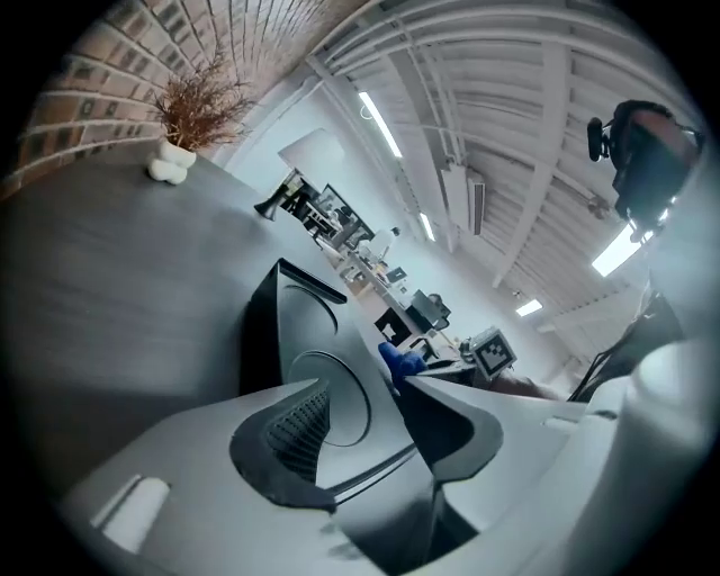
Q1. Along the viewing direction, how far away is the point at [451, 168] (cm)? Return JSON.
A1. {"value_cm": 205.6}

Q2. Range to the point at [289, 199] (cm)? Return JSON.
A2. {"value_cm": 168.3}

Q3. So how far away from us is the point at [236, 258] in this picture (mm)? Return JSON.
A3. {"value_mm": 269}

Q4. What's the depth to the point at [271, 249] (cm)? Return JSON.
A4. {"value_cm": 41.0}

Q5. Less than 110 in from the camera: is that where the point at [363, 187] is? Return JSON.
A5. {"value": false}

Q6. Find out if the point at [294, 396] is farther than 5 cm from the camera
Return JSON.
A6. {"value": true}

